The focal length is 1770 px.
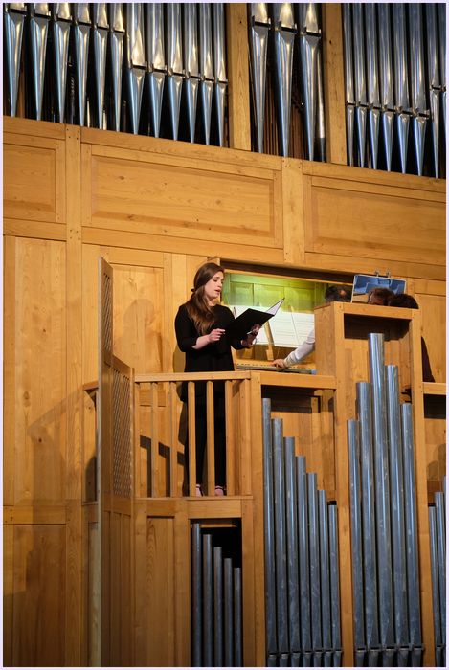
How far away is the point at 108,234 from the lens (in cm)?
1185

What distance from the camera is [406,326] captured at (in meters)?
11.2

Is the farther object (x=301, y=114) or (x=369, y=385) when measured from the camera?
(x=301, y=114)

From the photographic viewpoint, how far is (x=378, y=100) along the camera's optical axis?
536 inches

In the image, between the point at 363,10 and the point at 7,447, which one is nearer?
the point at 7,447

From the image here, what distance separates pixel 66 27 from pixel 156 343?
7.40ft

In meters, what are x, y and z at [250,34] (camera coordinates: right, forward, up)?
(0.19, 13.11, 2.22)

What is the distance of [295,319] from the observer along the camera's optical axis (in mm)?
12734

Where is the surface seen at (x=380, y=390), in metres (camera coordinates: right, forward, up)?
(0.94, 10.65, -0.33)

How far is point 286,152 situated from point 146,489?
2955 millimetres

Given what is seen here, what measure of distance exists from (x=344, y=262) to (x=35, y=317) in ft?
8.91

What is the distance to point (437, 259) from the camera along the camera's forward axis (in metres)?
13.6

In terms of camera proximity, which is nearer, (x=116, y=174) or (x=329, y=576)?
(x=329, y=576)

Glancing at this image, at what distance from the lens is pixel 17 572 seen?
34.9 feet

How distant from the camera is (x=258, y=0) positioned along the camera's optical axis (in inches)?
512

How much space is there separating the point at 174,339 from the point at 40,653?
247 cm

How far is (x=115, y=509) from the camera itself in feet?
31.0

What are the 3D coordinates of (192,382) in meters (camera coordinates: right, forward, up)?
(-0.18, 10.17, -0.27)

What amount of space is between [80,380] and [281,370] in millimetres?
1478

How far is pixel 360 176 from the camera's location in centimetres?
1333

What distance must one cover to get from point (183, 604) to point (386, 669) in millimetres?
1173
